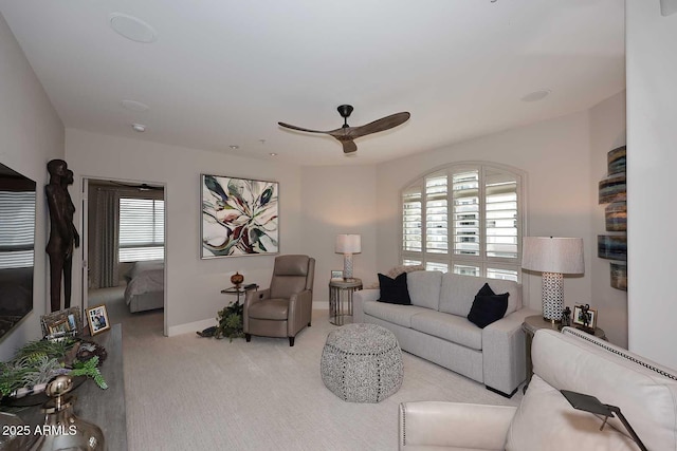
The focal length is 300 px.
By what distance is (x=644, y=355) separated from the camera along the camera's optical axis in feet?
4.80

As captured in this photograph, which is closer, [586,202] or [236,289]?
[586,202]

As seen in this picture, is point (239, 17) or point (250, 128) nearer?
point (239, 17)

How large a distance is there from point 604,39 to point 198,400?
13.2 feet

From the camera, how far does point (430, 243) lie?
15.2 feet

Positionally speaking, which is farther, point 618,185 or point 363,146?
point 363,146

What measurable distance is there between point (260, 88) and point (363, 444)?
2829 millimetres

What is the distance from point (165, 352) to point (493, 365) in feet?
11.9

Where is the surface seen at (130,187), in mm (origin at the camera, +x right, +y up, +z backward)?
(-5061, 927, -7328)

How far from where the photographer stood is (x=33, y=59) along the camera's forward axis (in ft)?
6.87

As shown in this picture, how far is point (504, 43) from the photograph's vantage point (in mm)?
1950

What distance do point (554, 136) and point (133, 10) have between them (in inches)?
153

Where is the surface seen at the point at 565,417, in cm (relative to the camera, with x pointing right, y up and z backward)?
(86, -73, -114)

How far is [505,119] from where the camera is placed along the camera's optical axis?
11.0ft

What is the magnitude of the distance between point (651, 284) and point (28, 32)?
12.1 ft

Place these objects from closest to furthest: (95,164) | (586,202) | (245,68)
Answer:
(245,68)
(586,202)
(95,164)

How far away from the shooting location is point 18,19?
1.71 metres

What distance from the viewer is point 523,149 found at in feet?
11.8

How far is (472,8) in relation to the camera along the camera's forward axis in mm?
1631

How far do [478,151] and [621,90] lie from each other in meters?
1.52

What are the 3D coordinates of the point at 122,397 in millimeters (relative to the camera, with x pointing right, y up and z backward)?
(-1105, -881, -1538)

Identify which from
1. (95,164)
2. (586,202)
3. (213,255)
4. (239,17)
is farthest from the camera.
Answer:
(213,255)

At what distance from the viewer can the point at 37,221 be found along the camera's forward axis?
2.35m
